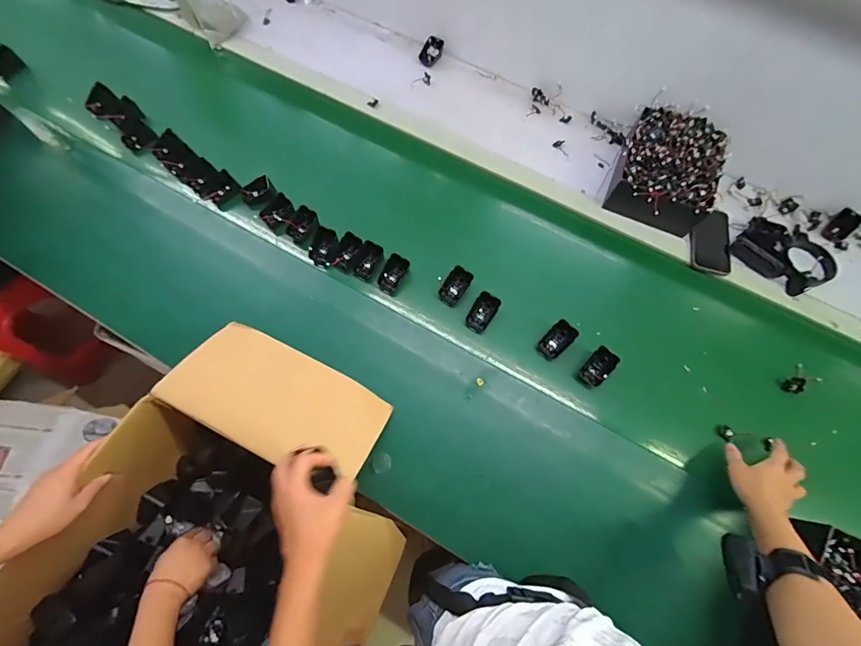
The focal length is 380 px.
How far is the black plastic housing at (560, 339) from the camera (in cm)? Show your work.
Edges: (542, 355), (571, 325)
Actual size ≈ 7.6 cm
Size in the image = √((571 - 542)² + (355 - 325)²) = 42 px
Depth = focal length · actual size / size in the image = 380 · 7.6 / 42 = 68.8 cm
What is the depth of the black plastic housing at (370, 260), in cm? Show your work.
Edges: (378, 244), (360, 279)
Actual size ≈ 7.7 cm
Size in the image = √((378 - 360)² + (279 - 244)²) = 39 px
Depth = focal length · actual size / size in the image = 380 · 7.7 / 39 = 75.0 cm
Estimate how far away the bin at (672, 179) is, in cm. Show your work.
Edges: (692, 113), (651, 227)
Actual size ≈ 25.2 cm
Size in the image = √((692 - 651)² + (227 - 113)²) = 121 px
Depth = focal length · actual size / size in the image = 380 · 25.2 / 121 = 79.1 cm
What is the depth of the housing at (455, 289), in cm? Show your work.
Edges: (466, 270), (443, 302)
Actual size ≈ 7.6 cm
Size in the image = √((466 - 443)² + (302 - 270)²) = 39 px
Depth = focal length · actual size / size in the image = 380 · 7.6 / 39 = 74.1 cm
